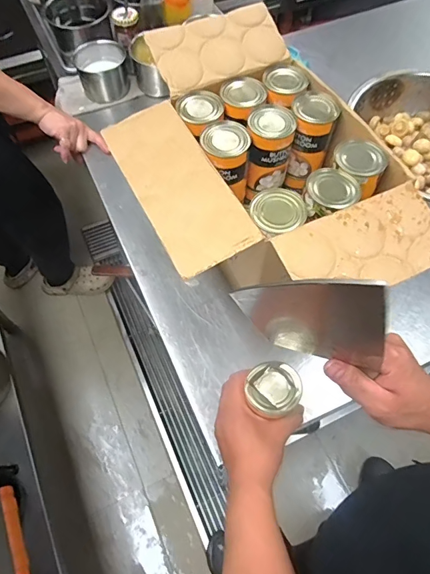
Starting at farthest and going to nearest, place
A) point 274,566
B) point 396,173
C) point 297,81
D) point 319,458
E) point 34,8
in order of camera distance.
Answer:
point 319,458 → point 34,8 → point 297,81 → point 396,173 → point 274,566

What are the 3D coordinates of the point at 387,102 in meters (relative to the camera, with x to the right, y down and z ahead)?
(0.352, -0.377, 0.853)

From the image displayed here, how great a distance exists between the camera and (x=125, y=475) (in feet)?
4.38

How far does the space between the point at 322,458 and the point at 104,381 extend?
2.629 feet

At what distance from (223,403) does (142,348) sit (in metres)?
1.05

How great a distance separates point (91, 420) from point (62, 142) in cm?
92.7

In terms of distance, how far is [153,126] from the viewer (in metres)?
0.61

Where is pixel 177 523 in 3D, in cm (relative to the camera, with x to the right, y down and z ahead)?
(-11.6, 73.3, 126.6)

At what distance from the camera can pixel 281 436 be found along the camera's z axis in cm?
51.6

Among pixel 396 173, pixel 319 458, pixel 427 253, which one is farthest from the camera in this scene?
pixel 319 458

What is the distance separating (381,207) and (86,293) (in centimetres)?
131.2

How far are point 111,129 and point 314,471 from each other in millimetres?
1223

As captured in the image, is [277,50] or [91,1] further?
[91,1]

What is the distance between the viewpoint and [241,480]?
0.48m

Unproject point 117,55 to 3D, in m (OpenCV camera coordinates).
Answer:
(-0.227, -0.540, 0.973)

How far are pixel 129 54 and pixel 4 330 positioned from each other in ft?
3.45

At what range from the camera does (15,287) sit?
1623 millimetres

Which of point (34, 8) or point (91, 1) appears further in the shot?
point (34, 8)

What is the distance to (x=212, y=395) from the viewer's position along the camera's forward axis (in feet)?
2.12

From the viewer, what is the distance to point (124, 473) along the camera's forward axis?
133.4 cm

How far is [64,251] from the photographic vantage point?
4.883 ft

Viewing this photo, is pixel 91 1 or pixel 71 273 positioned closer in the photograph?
pixel 91 1

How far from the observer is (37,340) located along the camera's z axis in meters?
1.59
